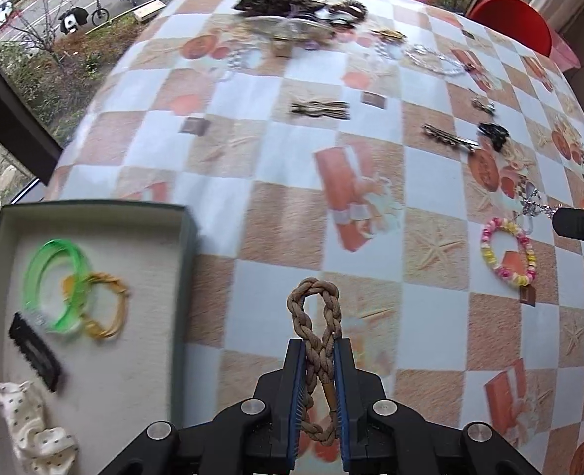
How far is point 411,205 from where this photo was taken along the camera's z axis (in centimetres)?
24.7

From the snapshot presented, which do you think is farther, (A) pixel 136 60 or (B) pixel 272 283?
(A) pixel 136 60

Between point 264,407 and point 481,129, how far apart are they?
34.9 centimetres

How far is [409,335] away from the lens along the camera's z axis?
210 millimetres

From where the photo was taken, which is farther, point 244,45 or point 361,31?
point 361,31

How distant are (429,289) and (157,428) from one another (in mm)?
215

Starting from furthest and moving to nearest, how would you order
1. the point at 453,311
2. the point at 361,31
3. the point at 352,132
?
the point at 361,31, the point at 352,132, the point at 453,311

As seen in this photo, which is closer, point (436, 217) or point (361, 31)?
point (436, 217)

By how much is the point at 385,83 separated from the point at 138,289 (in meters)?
0.32

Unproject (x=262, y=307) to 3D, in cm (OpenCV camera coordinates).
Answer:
(-2.2, 4.9, 21.3)

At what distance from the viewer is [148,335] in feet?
0.64

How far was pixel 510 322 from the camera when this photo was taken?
0.704ft

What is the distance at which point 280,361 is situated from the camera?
0.659ft

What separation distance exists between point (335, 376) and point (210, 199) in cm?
18.2

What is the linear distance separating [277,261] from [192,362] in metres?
0.10

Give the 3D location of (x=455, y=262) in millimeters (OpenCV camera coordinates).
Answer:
(137, 19, 231)

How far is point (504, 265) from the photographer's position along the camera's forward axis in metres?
0.23

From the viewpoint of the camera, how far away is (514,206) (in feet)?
0.84

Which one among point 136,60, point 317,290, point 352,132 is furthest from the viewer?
point 136,60

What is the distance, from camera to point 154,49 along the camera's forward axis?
30.3 cm

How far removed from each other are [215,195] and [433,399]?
9.25 inches

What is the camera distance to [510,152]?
282mm

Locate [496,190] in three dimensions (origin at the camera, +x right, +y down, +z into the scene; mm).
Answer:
(206, -53, 260)
